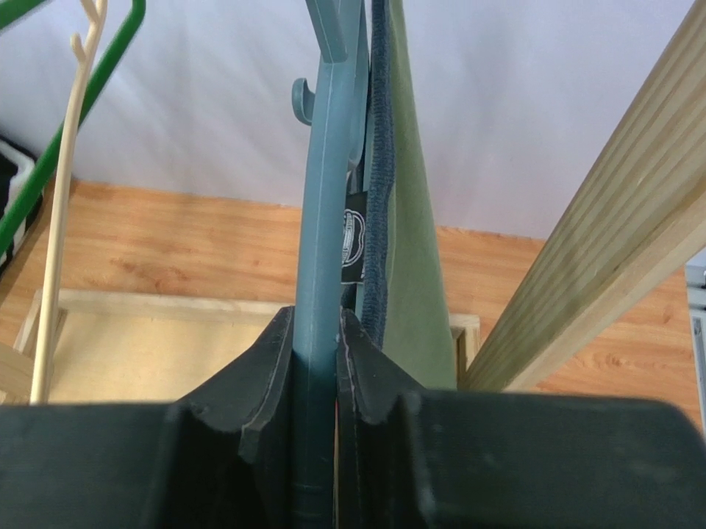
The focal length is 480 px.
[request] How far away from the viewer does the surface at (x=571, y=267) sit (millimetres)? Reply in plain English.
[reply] The camera is separated from the surface at (x=571, y=267) by 197 millimeters.
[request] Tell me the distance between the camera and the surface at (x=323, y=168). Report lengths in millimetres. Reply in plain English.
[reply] In this image, the depth of the surface at (x=323, y=168) is roughly 125 millimeters.
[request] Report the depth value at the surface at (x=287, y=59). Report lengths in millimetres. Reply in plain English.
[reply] In camera coordinates, the surface at (x=287, y=59) has a depth of 448 millimeters.
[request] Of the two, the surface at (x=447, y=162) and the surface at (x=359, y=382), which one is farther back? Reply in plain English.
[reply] Comparing how far the surface at (x=447, y=162) and the surface at (x=359, y=382) are from the camera, the farther is the surface at (x=447, y=162).
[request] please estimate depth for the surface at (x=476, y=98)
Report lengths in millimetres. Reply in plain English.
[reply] In camera coordinates, the surface at (x=476, y=98) has a depth of 455 millimeters.
